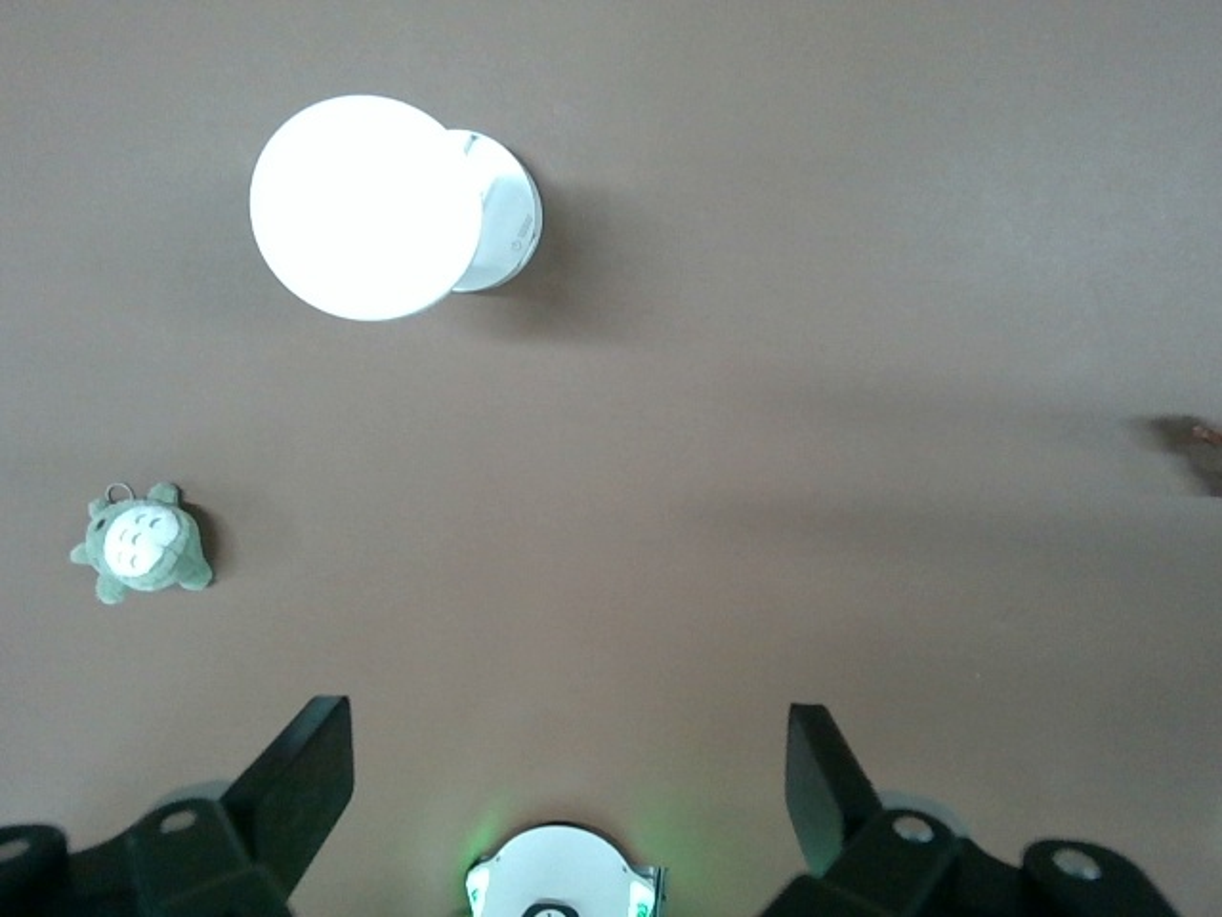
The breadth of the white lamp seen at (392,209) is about 4 inches.
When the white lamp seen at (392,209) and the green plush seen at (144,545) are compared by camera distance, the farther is the green plush.
